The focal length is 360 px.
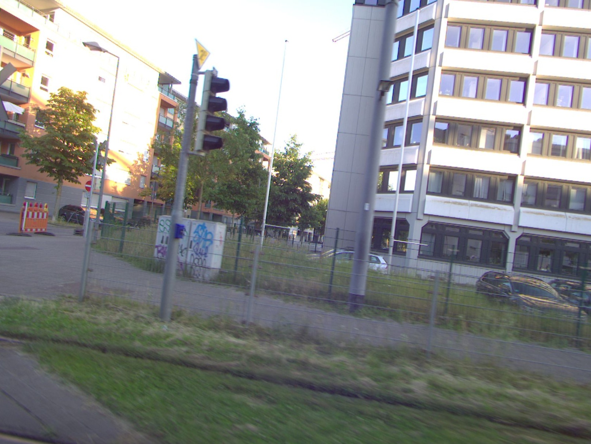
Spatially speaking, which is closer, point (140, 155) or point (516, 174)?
point (516, 174)

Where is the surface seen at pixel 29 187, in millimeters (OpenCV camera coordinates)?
(-21486, -2652, 30208)

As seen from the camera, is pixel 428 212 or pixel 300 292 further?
pixel 428 212

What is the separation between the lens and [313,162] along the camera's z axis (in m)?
27.2

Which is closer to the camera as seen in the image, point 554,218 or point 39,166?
point 554,218

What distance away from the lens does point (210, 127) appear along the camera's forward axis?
5.19 metres

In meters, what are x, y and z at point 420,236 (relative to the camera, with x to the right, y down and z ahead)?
(8.23, 0.92, 23.75)

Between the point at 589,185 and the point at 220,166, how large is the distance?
23753 millimetres

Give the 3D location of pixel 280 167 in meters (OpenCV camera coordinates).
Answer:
(-1.01, -3.68, 25.81)

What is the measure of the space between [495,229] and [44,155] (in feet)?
104

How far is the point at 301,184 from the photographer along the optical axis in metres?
25.0

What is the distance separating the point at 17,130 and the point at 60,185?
4.17 metres

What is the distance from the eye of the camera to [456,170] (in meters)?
23.9

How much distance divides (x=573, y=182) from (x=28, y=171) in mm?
39766

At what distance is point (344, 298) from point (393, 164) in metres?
19.1

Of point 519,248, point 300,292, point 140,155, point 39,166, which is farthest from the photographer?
point 140,155

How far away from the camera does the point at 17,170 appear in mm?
29123

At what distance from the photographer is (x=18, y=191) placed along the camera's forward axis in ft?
96.4

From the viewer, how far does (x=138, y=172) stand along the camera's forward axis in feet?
131

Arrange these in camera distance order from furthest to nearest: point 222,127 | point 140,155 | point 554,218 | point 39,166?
point 140,155, point 39,166, point 554,218, point 222,127

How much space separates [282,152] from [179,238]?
2294 cm

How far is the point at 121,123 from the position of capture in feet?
123

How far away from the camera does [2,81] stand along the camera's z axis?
26.3 ft
